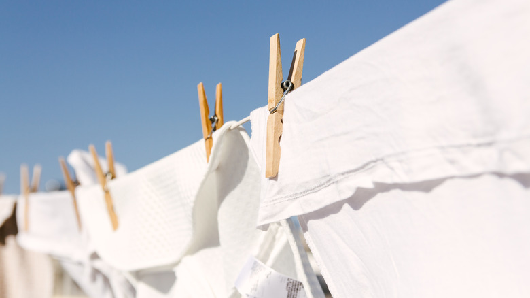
distance camera the light wooden peg located at [276, 99]
I need it in centimeters.
about 31.4 cm

How long is the light wooden peg located at [276, 99] in reality, in centimeters?
about 7.1 cm

